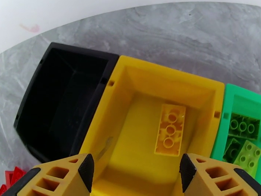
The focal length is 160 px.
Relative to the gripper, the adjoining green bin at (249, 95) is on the right.
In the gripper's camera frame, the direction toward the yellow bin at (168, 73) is up.
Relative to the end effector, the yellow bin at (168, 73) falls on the right.
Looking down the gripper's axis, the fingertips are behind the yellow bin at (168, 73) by 9 centimeters.
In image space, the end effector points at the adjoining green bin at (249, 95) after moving up.
